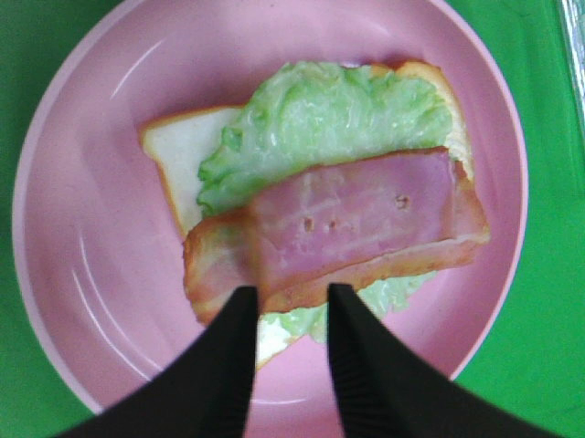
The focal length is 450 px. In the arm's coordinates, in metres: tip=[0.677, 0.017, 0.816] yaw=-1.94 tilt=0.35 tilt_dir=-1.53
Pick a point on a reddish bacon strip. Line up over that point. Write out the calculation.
Reddish bacon strip: at (397, 213)
Spot straight below the gripper: (244, 253)
Offset right in the image: about 0.064 m
Offset up in the image: about 0.011 m
Image right, in the arm's axes = (cos(yaw), sin(yaw)) = (cos(-1.94), sin(-1.94)) = (-0.361, -0.933)
Image up, in the arm's axes = (-sin(yaw), cos(yaw)) = (0.933, -0.361)
Move = offset right * image right + offset up * image up = 0.064 * (-0.361, -0.933) + 0.011 * (0.933, -0.361) = (-0.013, -0.064) m
Target = tip + move = (0.677, 0.017) + (-0.013, -0.064) = (0.664, -0.047) m
Distance to move = sqrt((-0.013)^2 + (-0.064)^2) = 0.065 m
Lined up before the move (within 0.02 m)? 0.065 >= 0.02, so no
